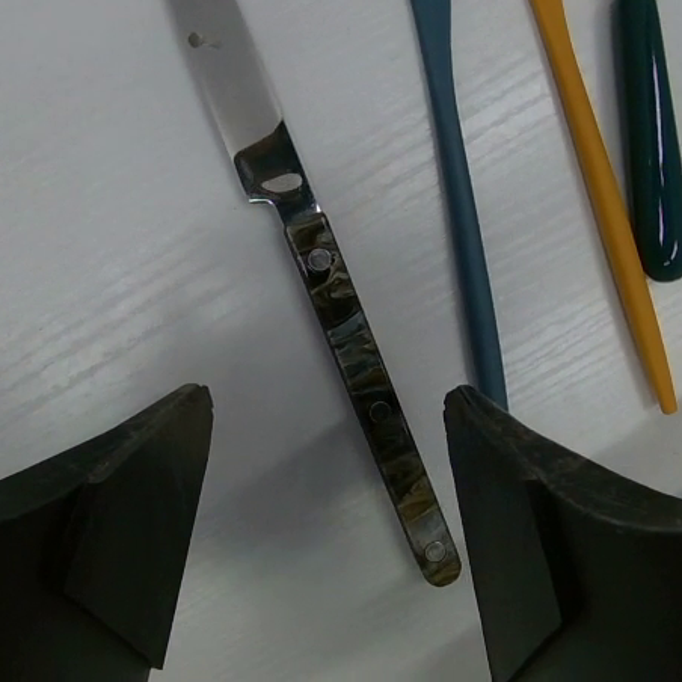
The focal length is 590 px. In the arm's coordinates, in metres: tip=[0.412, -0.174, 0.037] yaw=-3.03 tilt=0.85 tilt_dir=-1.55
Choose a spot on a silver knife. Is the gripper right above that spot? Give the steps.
Silver knife: at (224, 62)
Where the gripper would land: (322, 381)
Offset right in the picture ≈ -0.026 m
Offset up in the picture ≈ 0.087 m
Picture right, in the arm's axes = (cos(yaw), sin(yaw)) = (cos(-3.03), sin(-3.03)) = (-0.994, -0.111)
Picture up, in the arm's axes = (-sin(yaw), cos(yaw)) = (0.111, -0.994)
Move = offset right × picture right + offset up × picture up = -0.026 × (-0.994, -0.111) + 0.087 × (0.111, -0.994) = (0.036, -0.084) m
Target = tip + move = (0.412, -0.174) + (0.036, -0.084) = (0.448, -0.258) m
Distance to move = √(0.036² + (-0.084)²) = 0.091 m
Lined up (within 0.02 m)? 0.091 ≥ 0.02, so no
